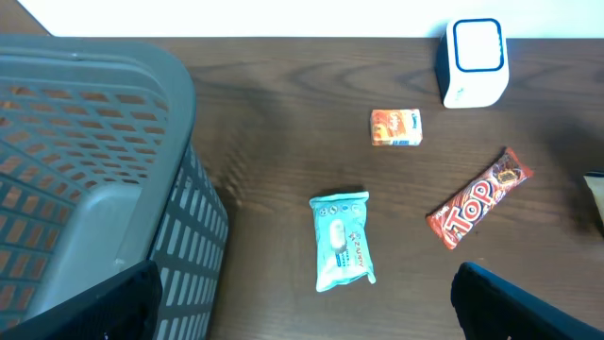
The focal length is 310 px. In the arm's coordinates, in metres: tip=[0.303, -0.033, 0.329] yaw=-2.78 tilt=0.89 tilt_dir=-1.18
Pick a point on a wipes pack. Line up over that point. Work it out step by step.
Wipes pack: pixel (344, 264)
Where the gripper would land: (311, 305)
Offset right in the image ~ 0.044 m
Offset up in the image ~ 0.048 m
Image right, in the arm's axes = (cos(yaw), sin(yaw)) = (cos(-2.78), sin(-2.78)) = (-0.935, -0.354)
Image up, in the arm's axes = (-sin(yaw), cos(yaw)) = (0.354, -0.935)
Move = offset right * image right + offset up * image up = 0.044 * (-0.935, -0.354) + 0.048 * (0.354, -0.935) = (-0.024, -0.060) m
Goal = tip + move = (0.303, -0.033) + (-0.024, -0.060) = (0.279, -0.093) m
Length of the move = sqrt((-0.024)**2 + (-0.060)**2) = 0.065 m
Lined up to begin with (within 0.02 m)? 0.065 >= 0.02, so no
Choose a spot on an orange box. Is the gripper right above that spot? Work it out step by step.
Orange box: pixel (394, 123)
Where the gripper would land: (311, 305)
Offset right in the image ~ 0.131 m
Offset up in the image ~ 0.261 m
Image right, in the arm's axes = (cos(yaw), sin(yaw)) = (cos(-2.78), sin(-2.78)) = (-0.935, -0.354)
Image up, in the arm's axes = (-sin(yaw), cos(yaw)) = (0.354, -0.935)
Move = offset right * image right + offset up * image up = 0.131 * (-0.935, -0.354) + 0.261 * (0.354, -0.935) = (-0.030, -0.290) m
Goal = tip + move = (0.303, -0.033) + (-0.030, -0.290) = (0.273, -0.323) m
Length of the move = sqrt((-0.030)**2 + (-0.290)**2) = 0.292 m
Lined up (within 0.02 m)? 0.292 >= 0.02, so no
